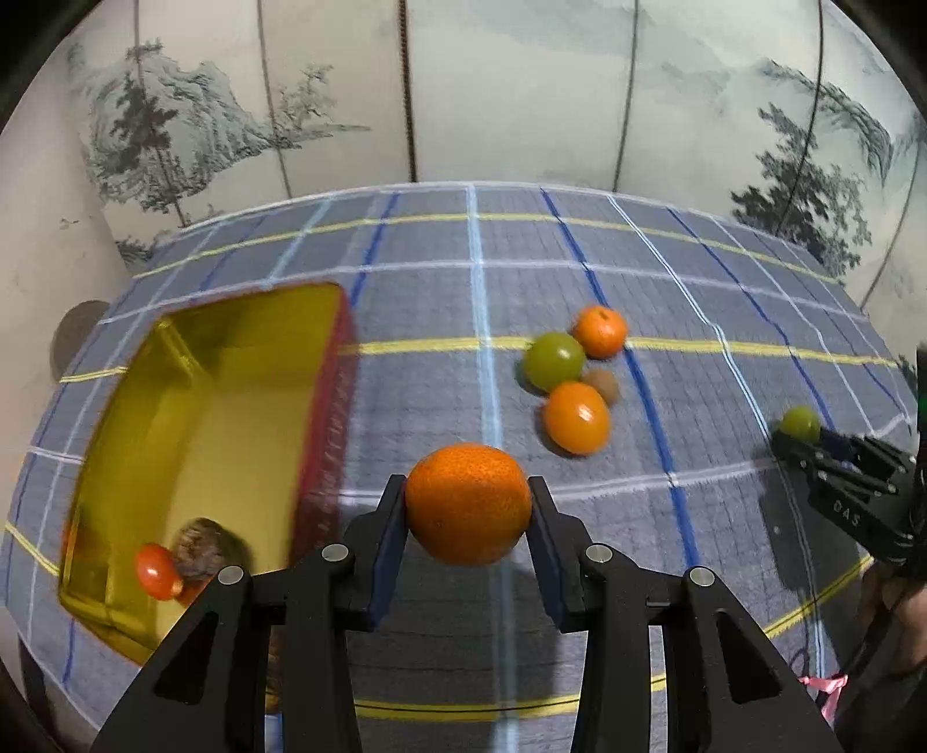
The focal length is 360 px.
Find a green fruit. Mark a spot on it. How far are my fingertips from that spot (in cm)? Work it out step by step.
Where the fingertips would meet: pixel (463, 484), depth ≈ 13.1 cm
Green fruit: pixel (554, 359), depth ≈ 19.6 cm
Ahead = object depth - fingertip depth = 19.6 - 13.1 = 6.5 cm
Right of the fingertips ≈ 5.1 cm
Down from the fingertips ≈ -5.3 cm
Straight-line distance = √(ahead² + right² + down²) = √(6.5² + 5.1² + (-5.3)²) = 9.8 cm
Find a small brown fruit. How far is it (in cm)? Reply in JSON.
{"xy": [603, 386], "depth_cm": 19.3}
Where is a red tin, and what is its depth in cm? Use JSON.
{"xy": [328, 441], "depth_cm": 16.3}
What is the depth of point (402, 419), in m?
0.206
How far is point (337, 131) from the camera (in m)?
0.698
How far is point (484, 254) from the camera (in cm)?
32.2
